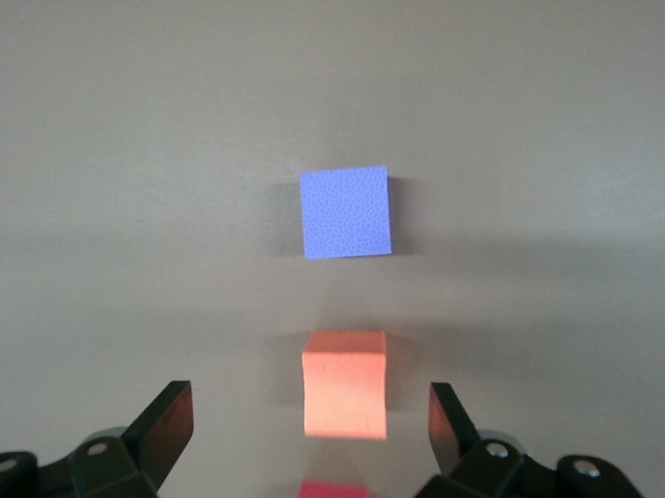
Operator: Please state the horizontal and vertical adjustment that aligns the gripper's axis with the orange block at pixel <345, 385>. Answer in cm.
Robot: right by 1.7cm; down by 4.4cm
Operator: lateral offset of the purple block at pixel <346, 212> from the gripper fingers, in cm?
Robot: right by 1.7cm
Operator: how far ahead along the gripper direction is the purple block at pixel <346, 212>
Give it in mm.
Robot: 119mm
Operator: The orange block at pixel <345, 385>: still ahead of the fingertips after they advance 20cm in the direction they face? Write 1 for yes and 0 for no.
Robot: 0
